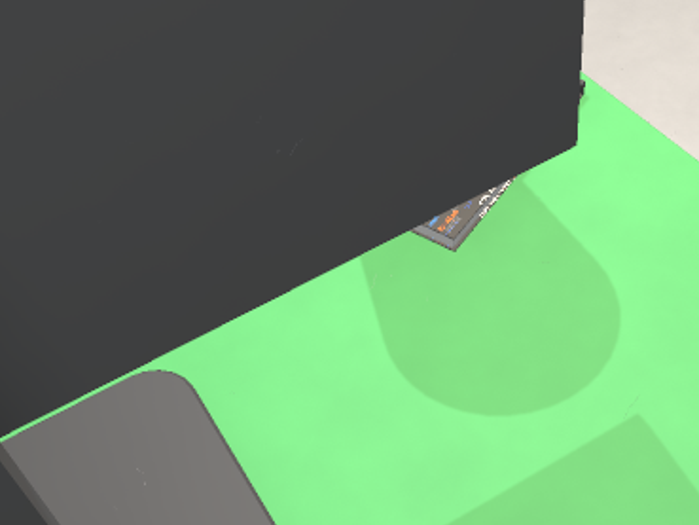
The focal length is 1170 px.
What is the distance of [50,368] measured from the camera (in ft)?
1.44

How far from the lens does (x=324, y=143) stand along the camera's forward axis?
432 mm

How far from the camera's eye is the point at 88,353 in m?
0.44

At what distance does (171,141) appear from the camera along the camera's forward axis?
0.40 metres

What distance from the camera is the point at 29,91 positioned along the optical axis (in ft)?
1.17

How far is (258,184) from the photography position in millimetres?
429

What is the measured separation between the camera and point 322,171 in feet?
1.45
